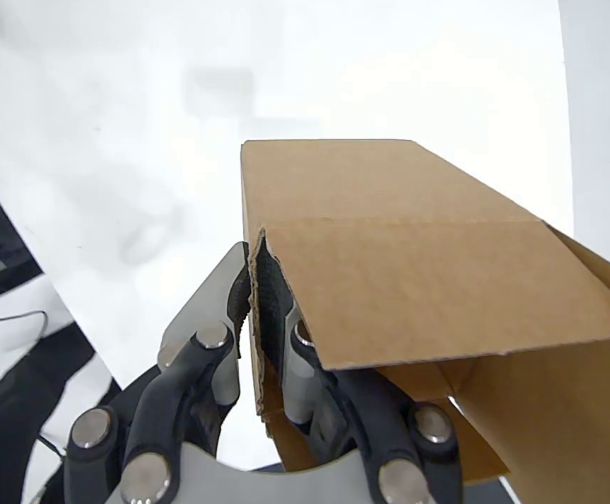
<question>depth from camera for the carton at <409, 258>
Round it.</question>
<answer>9 cm</answer>
<question>What is the depth value of the surface at <461, 258>? Round it.</question>
<answer>10 cm</answer>
<question>Depth reading at the surface at <448, 476>? Round it.</question>
<answer>6 cm</answer>
<question>I'm checking: the surface at <145, 478> further than 9.2 cm from the camera? Answer yes or no.</question>
<answer>no</answer>
<question>I wonder if the surface at <362, 29> is further away from the camera than the surface at <435, 326>. Answer yes or no.</question>
<answer>yes</answer>
